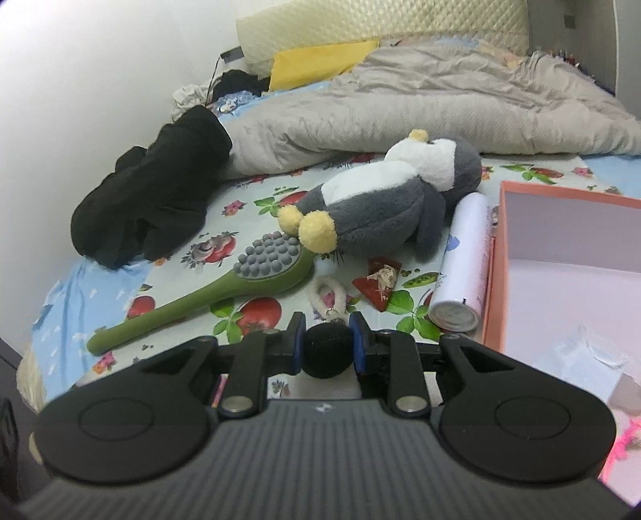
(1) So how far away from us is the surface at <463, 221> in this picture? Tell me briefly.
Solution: The estimated depth of the surface at <463, 221> from the camera is 14.0 in.
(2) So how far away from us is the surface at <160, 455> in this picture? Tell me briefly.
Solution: The estimated depth of the surface at <160, 455> from the camera is 1.6 in.
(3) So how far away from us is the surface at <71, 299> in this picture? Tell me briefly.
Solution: The estimated depth of the surface at <71, 299> from the camera is 21.4 in.
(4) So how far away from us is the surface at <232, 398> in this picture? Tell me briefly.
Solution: The estimated depth of the surface at <232, 398> from the camera is 2.5 in.
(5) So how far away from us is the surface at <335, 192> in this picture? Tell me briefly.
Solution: The estimated depth of the surface at <335, 192> from the camera is 15.0 in.
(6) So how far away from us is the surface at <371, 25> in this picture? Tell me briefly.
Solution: The estimated depth of the surface at <371, 25> from the camera is 53.6 in.
